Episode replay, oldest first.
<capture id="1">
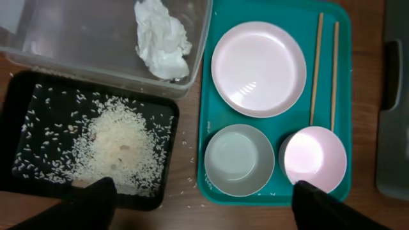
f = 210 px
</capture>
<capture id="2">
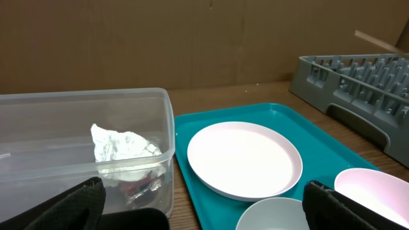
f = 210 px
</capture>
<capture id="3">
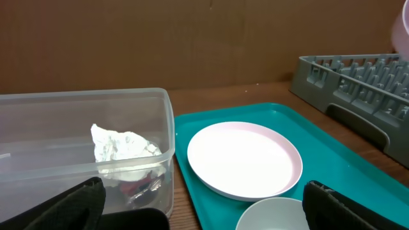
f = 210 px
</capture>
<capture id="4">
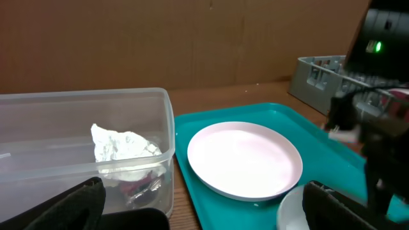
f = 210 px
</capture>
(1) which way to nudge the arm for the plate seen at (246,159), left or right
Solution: right
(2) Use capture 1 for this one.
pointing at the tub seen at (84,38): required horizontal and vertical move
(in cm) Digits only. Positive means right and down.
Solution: (-21.9, -3.4)
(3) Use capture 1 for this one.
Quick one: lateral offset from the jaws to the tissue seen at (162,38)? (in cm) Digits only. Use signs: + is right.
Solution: -6.9
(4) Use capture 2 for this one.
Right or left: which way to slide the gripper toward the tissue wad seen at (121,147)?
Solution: left
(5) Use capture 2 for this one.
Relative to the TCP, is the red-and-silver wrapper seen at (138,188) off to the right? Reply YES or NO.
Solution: NO
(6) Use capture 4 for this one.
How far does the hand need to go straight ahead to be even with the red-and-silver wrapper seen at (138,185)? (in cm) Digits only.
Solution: 9.6
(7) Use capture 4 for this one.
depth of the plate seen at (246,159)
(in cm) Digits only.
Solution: 35.8
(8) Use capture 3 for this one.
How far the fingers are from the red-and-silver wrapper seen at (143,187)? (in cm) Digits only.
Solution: 15.4
